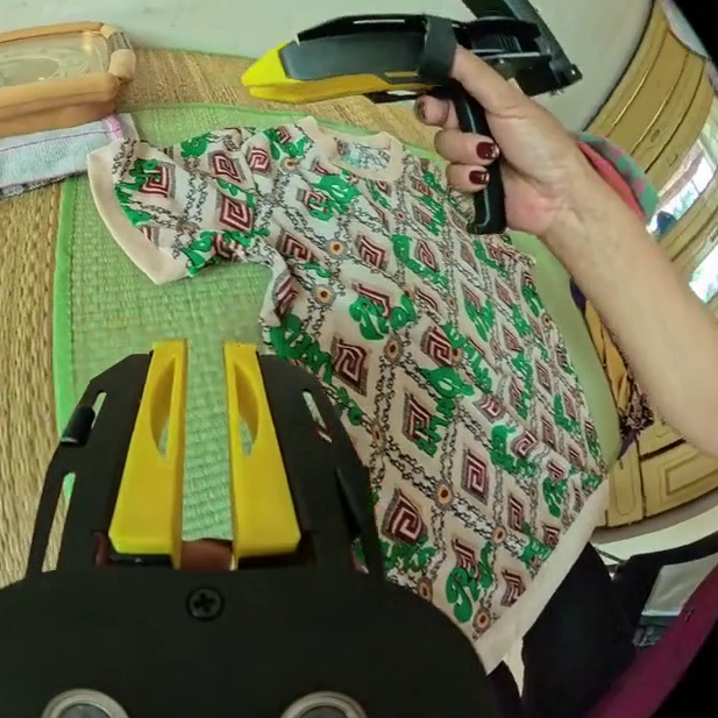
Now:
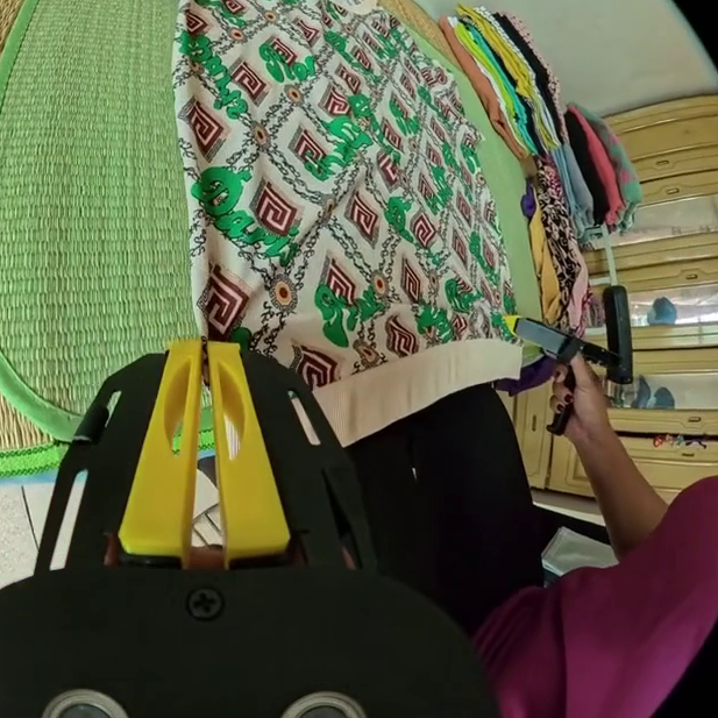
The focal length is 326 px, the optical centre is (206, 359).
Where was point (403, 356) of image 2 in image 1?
[513, 603]
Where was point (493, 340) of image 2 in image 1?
[584, 506]
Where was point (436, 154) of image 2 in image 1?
[512, 333]
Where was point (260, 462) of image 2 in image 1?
moved
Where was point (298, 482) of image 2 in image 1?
on the gripper
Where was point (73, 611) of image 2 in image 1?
on the gripper
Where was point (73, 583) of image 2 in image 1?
on the gripper
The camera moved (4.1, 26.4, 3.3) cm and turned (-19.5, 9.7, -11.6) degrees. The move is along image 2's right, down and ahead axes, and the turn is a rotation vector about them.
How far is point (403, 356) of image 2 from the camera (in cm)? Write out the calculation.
Same point in image 1: (513, 603)
Lens distortion: too large to triangulate
Estimated depth ≈ 32.4 cm
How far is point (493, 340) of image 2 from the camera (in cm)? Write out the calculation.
Same point in image 1: (584, 506)
Lens distortion: too large to triangulate
Estimated depth ≈ 41.7 cm
